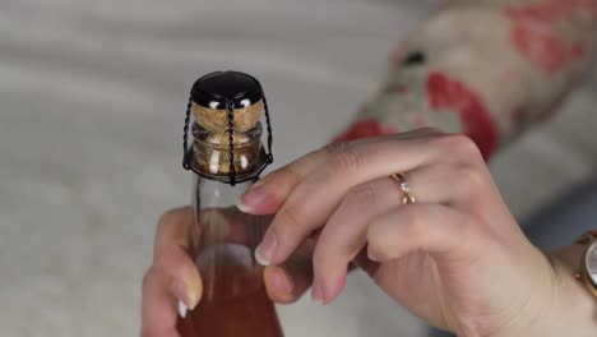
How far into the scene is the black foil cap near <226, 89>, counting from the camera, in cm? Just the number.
55.7
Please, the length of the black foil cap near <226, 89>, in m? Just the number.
0.030
